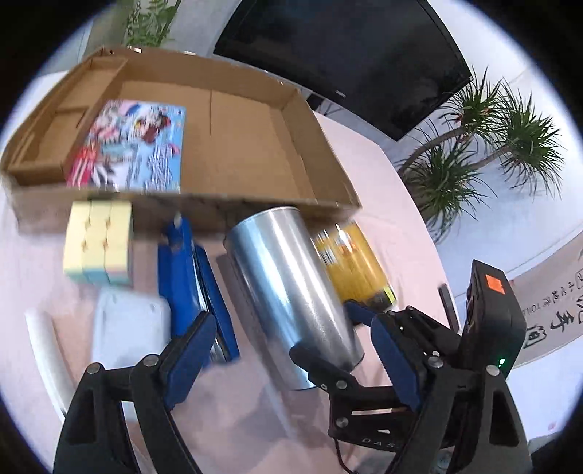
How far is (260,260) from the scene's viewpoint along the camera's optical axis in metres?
0.180

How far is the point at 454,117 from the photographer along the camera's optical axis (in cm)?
90.2

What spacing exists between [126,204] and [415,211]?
0.801 metres

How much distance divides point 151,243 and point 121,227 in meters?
0.062

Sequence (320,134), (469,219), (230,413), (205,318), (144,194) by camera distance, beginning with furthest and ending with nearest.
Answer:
(469,219) > (320,134) > (230,413) > (144,194) > (205,318)

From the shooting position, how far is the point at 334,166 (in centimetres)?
33.6

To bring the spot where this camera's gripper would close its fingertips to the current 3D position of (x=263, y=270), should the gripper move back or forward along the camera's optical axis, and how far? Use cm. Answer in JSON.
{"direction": "forward", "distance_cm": 4.9}

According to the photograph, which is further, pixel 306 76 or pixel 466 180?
pixel 466 180

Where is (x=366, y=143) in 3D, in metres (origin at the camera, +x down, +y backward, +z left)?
(-0.397, -0.728, -0.270)

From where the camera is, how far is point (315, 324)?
171mm

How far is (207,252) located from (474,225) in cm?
173.6

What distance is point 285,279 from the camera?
0.177 metres

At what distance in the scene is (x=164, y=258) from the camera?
18.0cm

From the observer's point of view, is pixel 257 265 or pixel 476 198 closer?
pixel 257 265

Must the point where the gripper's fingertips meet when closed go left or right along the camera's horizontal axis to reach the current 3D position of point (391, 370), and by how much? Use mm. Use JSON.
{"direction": "right", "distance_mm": 42}

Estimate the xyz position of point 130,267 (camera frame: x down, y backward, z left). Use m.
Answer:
(0.013, -0.150, 0.135)

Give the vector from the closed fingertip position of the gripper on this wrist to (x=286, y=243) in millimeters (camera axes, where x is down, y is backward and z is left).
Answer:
(-41, -53, 6)

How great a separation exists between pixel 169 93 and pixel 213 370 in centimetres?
43.7

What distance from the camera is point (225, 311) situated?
0.195 meters

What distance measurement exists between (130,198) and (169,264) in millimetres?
69

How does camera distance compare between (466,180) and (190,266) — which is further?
(466,180)

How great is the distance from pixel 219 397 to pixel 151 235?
0.170 metres

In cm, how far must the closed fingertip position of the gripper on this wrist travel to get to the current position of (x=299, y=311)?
4.4

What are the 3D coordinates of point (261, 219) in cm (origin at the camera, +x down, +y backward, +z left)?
(-2.6, -18.5, 2.7)

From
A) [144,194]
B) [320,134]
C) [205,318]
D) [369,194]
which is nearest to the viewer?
[205,318]

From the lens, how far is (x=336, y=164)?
33.2 cm

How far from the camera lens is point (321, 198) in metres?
0.356
